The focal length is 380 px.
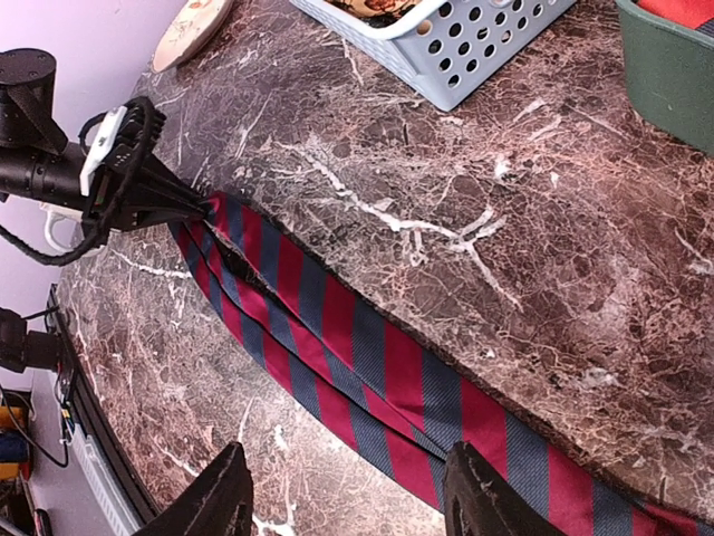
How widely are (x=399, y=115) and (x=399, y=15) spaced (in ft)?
0.247

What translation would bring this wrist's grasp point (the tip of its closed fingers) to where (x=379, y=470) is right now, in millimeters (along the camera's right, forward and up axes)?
(18, 99, -61)

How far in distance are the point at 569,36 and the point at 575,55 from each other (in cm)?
1.7

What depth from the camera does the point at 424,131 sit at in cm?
22.7

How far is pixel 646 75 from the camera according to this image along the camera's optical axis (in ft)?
0.381

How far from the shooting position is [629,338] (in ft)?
0.460

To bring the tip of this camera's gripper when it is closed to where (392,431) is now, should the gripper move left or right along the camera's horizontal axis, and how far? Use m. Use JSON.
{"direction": "right", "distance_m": 0.024}

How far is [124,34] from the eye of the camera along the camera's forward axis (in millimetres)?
587

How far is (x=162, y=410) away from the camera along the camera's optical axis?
0.317 m

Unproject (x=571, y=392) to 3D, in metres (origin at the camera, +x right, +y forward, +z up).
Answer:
(0.105, 0.150, -0.057)

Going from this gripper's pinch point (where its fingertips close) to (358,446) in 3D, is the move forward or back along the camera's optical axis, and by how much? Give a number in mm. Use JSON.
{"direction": "forward", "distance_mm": 104}

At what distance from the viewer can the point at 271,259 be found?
0.263 meters

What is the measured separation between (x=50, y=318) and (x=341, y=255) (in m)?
0.656

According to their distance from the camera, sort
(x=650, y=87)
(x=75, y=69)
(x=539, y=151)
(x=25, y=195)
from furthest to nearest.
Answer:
(x=75, y=69) → (x=25, y=195) → (x=539, y=151) → (x=650, y=87)

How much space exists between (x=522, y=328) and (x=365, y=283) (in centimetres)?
9.5

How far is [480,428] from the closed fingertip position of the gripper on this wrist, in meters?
0.097

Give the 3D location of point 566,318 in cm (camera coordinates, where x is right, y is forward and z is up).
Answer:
(10.4, 16.0, -2.4)

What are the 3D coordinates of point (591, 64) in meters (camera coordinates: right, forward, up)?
(0.145, 0.172, 0.121)

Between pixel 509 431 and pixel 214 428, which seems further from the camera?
pixel 214 428

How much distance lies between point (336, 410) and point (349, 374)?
0.077 feet

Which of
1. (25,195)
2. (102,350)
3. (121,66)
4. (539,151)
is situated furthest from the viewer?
(121,66)

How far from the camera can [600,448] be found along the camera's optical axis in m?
0.135

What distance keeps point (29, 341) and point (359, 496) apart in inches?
22.59

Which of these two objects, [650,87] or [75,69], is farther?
[75,69]

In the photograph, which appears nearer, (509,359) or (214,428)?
(509,359)

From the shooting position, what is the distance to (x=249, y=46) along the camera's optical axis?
0.383 m

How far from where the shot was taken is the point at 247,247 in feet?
0.916
